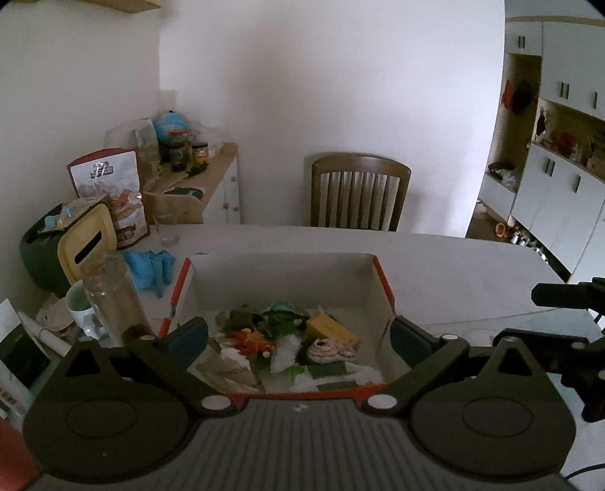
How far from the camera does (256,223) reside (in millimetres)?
1366

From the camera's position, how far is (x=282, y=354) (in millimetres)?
344

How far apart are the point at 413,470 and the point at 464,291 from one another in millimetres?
559

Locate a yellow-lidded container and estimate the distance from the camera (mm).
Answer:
[89,242], 427 mm

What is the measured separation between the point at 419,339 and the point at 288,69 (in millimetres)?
1167

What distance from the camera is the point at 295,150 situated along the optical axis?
117.8cm

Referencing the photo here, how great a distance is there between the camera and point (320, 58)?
951mm

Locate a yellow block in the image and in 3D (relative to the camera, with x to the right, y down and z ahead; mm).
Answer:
(330,327), at (41, 100, 363)

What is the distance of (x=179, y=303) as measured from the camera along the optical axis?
32.1 centimetres

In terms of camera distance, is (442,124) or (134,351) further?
(442,124)

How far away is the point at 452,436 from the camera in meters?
0.04

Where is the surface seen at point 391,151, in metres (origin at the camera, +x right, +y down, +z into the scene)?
(0.419, -0.455, 1.186)

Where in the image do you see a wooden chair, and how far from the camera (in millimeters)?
[359, 193], 1239 millimeters

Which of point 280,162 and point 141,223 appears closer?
point 141,223

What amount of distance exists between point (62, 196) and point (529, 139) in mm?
3471

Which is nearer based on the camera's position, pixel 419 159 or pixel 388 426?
pixel 388 426

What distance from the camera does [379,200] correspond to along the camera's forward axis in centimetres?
125.0

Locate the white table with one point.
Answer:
[472,264]

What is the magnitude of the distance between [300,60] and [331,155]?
428 millimetres

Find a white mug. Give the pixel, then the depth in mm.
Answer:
(85,314), 309 mm

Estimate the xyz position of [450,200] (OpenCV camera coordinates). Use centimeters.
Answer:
(79.7, -26.7, 133.0)

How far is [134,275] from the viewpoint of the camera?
453mm

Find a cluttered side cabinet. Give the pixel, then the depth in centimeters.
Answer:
(219, 189), 85.9 centimeters
